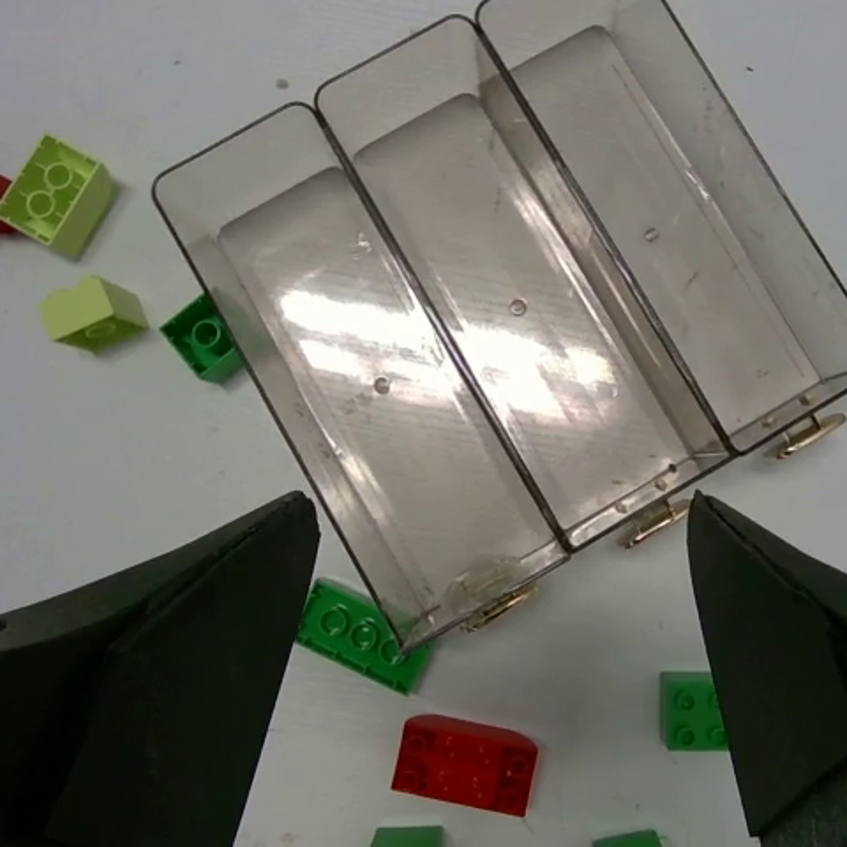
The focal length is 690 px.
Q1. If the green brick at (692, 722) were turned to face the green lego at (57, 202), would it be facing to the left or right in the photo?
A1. left

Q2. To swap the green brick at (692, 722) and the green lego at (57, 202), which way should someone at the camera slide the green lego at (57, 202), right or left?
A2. right

